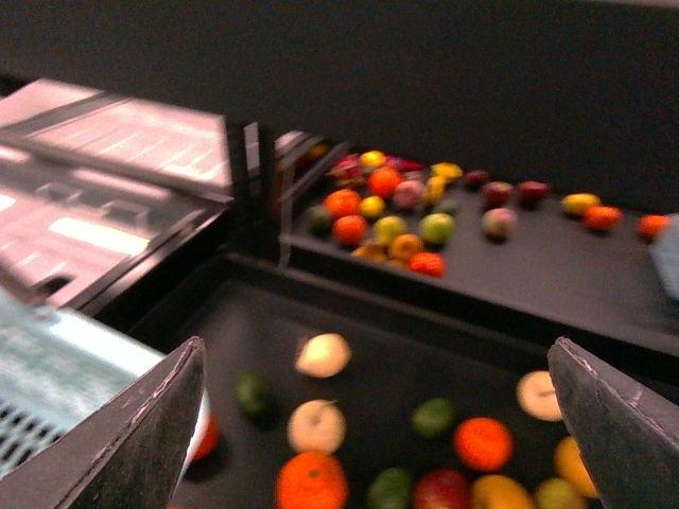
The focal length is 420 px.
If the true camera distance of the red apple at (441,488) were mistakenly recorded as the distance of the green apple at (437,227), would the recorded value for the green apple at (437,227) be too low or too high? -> Too low
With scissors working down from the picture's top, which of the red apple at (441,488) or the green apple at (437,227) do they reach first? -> The green apple
